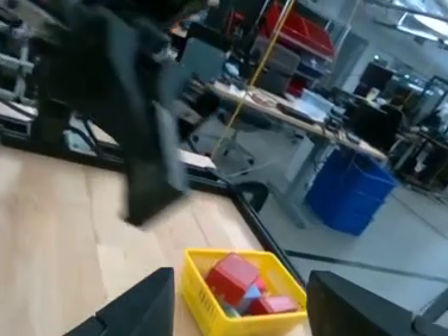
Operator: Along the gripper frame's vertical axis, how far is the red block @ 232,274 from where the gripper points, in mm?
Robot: down 154
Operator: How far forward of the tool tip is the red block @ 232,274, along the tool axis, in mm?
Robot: 280
